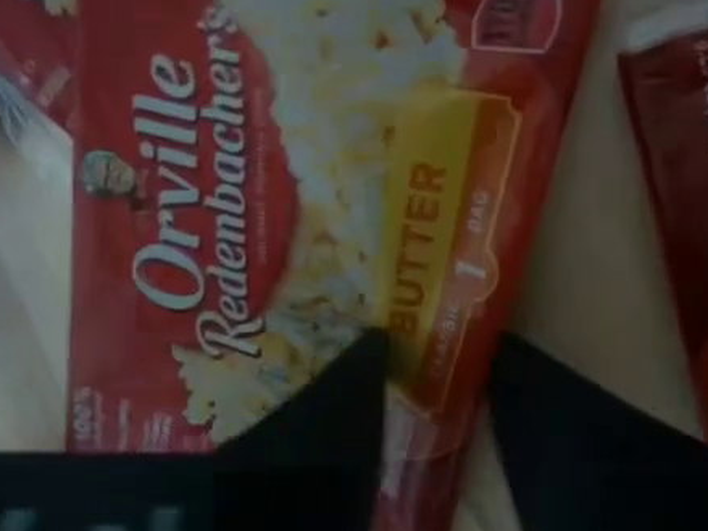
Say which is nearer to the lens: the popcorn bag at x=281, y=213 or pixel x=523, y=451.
I'd say pixel x=523, y=451.

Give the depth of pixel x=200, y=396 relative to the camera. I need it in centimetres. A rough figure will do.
Approximately 12 centimetres.

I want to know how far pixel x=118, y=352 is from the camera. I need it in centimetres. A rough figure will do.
Close to 13 centimetres.

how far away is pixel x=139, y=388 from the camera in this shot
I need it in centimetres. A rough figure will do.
The camera is 13 centimetres from pixel x=139, y=388.

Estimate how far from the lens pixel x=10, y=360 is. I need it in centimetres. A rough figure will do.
Maybe 18 centimetres.

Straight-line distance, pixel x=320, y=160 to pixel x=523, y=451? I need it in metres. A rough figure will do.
Around 0.06 metres, point to point.

